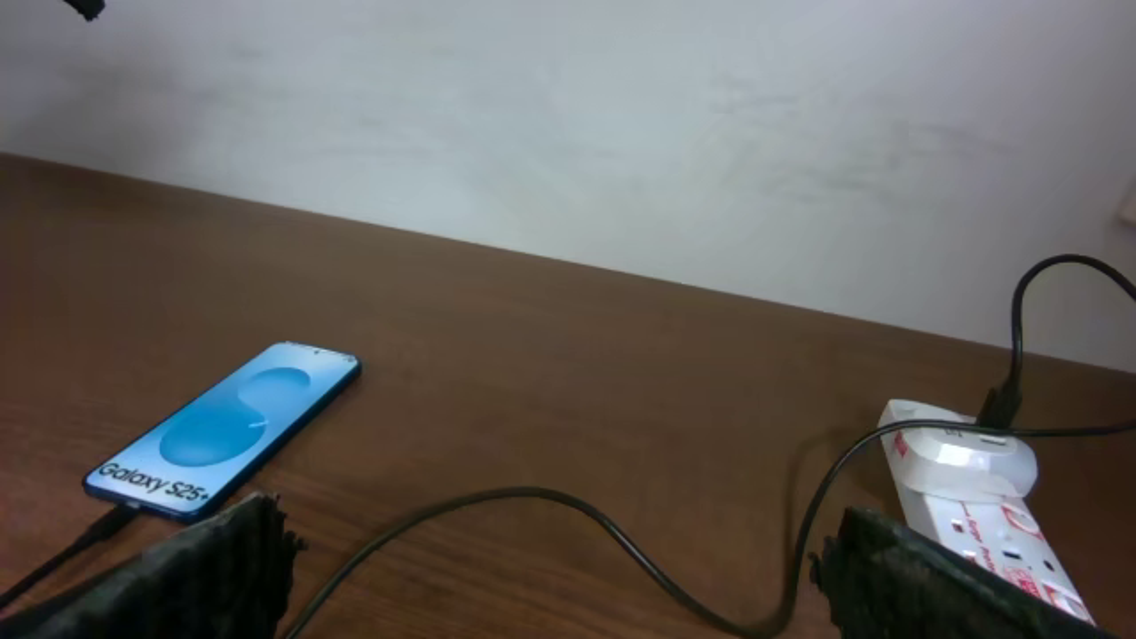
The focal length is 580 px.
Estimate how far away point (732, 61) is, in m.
0.52
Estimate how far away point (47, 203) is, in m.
0.64
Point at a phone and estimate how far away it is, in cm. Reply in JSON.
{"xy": [183, 467], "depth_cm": 31.5}
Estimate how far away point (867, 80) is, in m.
0.50
